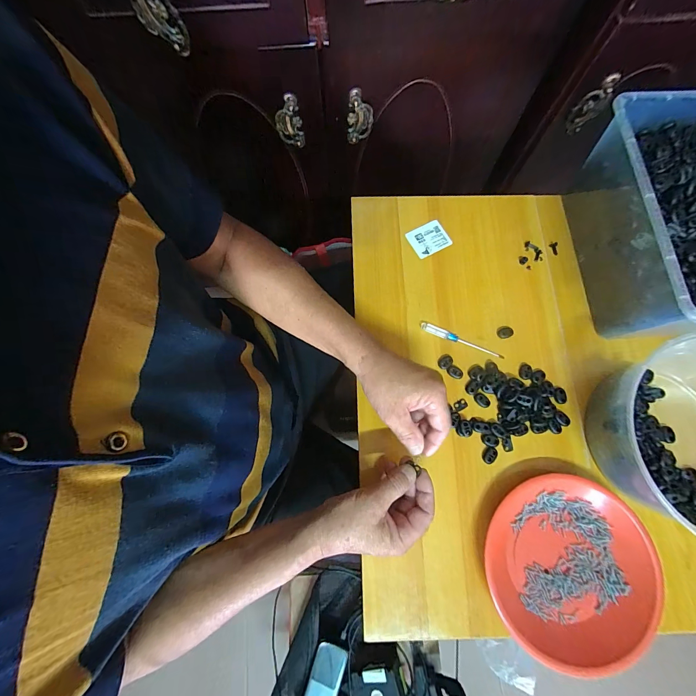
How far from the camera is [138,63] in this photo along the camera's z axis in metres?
0.427

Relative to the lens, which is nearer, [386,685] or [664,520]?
[664,520]

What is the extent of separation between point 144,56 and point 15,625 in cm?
58.2

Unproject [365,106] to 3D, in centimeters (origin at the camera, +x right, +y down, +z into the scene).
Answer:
(2.8, -38.4, 51.1)

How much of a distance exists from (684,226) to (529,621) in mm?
506

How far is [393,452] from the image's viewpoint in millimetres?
417

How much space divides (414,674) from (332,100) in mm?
1000

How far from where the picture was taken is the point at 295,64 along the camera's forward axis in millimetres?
444

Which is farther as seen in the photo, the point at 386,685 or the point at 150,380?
the point at 386,685

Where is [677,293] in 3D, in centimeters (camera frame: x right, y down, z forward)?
(33.6, -5.6, 32.7)

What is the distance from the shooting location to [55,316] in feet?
0.533

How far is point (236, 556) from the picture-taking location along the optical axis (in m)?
0.334

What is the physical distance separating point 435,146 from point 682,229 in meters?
0.385

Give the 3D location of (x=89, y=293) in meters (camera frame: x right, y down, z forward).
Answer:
(-0.142, -0.030, 0.176)

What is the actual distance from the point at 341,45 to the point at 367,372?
44.0 centimetres

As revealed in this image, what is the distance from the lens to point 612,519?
389 mm

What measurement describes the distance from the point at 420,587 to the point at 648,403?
38.6 cm

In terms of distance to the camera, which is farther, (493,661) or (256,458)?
(493,661)

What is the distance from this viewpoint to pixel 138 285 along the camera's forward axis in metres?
0.208

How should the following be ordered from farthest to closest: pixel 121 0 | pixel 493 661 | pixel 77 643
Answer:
pixel 493 661 > pixel 121 0 > pixel 77 643

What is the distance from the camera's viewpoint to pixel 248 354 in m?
0.382

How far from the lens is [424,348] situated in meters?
0.453

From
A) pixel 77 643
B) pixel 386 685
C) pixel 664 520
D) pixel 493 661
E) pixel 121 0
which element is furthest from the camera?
pixel 493 661
